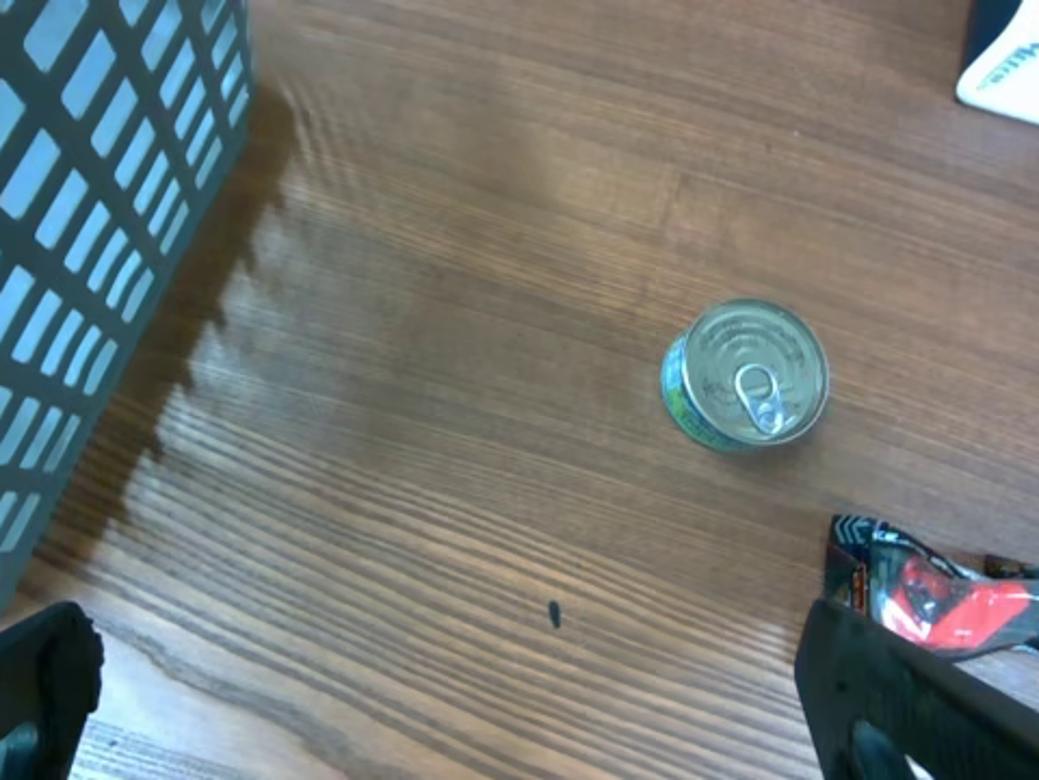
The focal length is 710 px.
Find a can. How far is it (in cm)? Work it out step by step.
Location: (743, 375)
Edges: (663, 375), (827, 375)
Size in the image = 827 - 663 = 164 px
Actual size ~ 7.9 cm
Distance from the camera = focal length * actual size / size in the image = 710 * 7.9 / 164 = 34.2 cm
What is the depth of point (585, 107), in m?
0.410
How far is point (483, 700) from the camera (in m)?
0.336
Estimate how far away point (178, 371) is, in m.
0.362
